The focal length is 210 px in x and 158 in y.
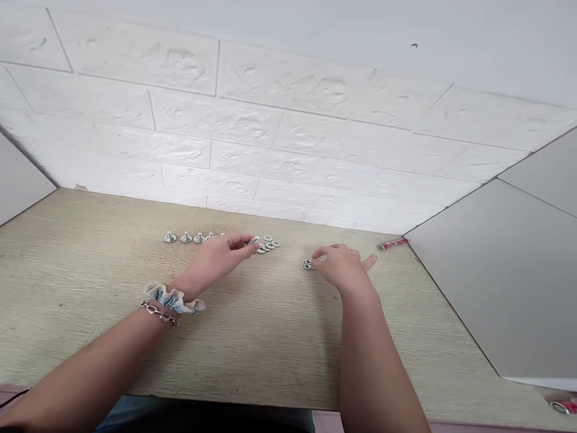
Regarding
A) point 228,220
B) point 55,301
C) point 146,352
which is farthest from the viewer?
point 228,220

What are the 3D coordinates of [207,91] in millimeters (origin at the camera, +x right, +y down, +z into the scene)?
(-113, -232, 285)

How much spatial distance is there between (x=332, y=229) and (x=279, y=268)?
0.740 feet

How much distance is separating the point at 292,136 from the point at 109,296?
0.432 meters

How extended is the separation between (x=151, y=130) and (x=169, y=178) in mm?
121

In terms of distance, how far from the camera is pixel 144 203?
43.4 centimetres

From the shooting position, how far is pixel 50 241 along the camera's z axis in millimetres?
284

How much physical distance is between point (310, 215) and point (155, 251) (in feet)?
1.184

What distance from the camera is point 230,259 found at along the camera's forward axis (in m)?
0.255

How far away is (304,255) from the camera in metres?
0.447

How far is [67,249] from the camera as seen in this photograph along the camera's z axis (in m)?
0.283

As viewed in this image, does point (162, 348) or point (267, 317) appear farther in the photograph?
point (267, 317)

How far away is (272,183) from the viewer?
1.432 ft

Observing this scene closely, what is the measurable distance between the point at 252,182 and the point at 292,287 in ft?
0.906

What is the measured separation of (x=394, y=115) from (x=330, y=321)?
16.45 inches

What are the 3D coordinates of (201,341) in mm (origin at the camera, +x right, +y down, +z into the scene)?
(-113, 218, 246)

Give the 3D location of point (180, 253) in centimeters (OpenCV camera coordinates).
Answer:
(-19.6, 9.0, 34.8)

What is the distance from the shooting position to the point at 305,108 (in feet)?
1.065

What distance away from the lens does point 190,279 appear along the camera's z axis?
0.217 metres

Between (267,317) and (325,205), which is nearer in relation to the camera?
(267,317)

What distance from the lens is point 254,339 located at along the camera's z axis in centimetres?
27.4

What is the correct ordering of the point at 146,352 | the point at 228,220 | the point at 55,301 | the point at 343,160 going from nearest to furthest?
the point at 146,352 < the point at 55,301 < the point at 343,160 < the point at 228,220

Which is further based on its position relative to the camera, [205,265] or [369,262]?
[369,262]
